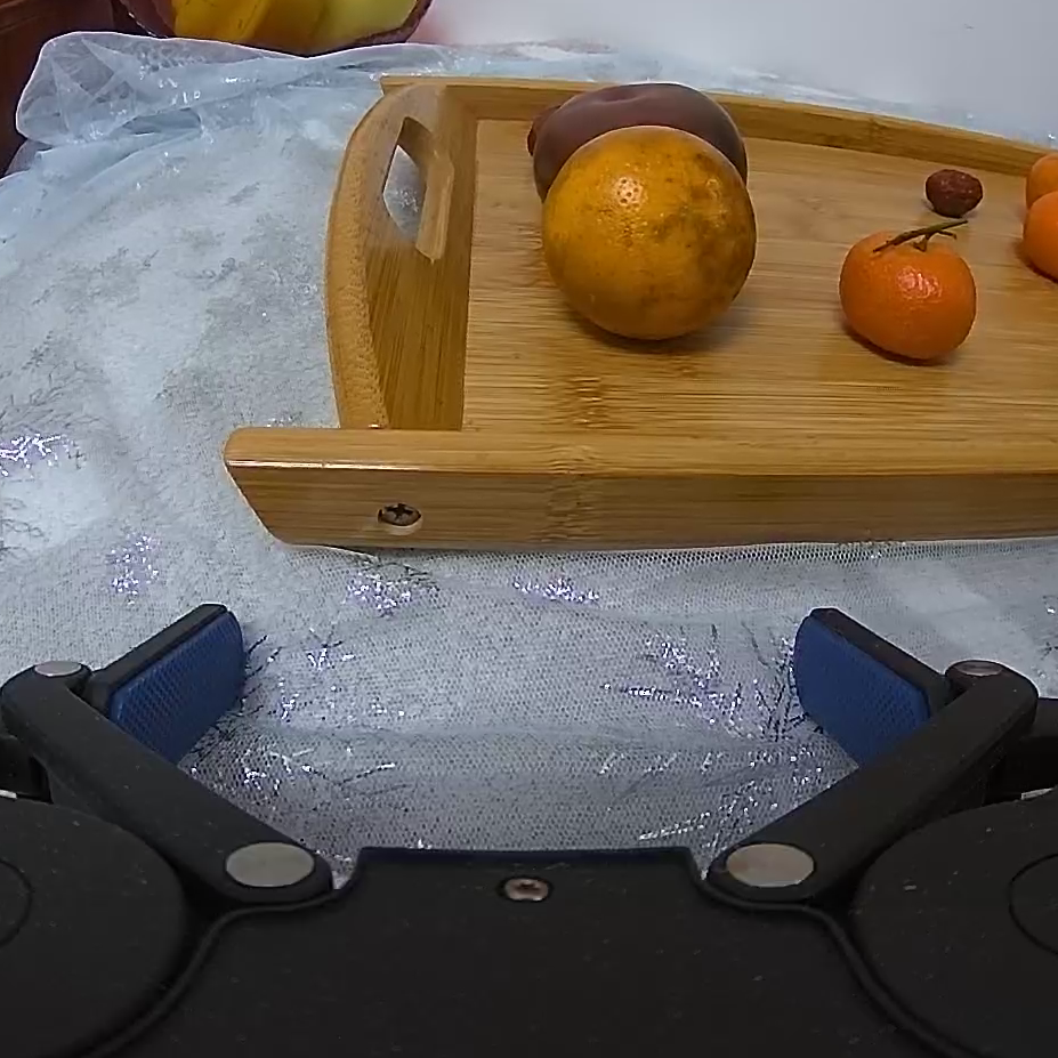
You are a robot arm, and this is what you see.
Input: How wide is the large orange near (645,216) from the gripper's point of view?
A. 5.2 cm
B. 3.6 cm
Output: A.
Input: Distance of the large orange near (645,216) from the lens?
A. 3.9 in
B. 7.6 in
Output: B.
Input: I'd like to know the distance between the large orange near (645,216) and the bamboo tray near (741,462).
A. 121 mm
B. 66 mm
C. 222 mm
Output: B.
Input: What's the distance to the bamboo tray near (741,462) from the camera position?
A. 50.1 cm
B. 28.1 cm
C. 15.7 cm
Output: C.
